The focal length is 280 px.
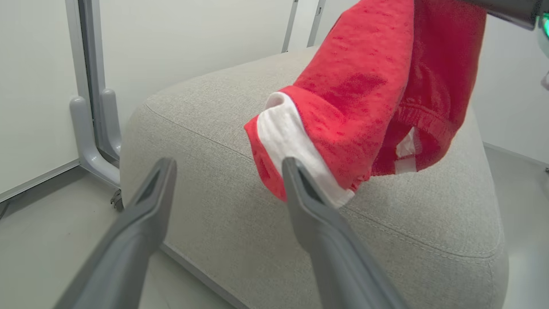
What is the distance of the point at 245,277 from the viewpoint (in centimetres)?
38.5

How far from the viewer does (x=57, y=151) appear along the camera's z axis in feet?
1.93

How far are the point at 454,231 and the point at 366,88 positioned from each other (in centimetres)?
20.8

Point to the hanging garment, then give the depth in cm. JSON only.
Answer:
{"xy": [364, 79], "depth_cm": 17.9}

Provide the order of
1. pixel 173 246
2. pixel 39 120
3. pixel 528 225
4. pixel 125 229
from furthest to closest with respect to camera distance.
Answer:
pixel 528 225 → pixel 39 120 → pixel 173 246 → pixel 125 229

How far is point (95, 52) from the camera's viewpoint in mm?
584

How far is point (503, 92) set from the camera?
115.7cm

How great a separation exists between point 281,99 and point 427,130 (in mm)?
105

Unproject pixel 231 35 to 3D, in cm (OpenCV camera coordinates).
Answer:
(-16.2, -45.4, 103.6)

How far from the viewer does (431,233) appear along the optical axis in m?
0.30

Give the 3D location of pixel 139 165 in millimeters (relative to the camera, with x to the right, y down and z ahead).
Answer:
(-214, 18, 423)

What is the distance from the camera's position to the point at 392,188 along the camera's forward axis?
32.5cm

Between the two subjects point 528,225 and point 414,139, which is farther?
point 528,225

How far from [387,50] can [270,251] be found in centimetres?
25.8

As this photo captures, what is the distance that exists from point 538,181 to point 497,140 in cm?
20.7

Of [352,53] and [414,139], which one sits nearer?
[352,53]

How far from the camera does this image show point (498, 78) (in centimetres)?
114.5

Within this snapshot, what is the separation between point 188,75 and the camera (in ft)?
2.98
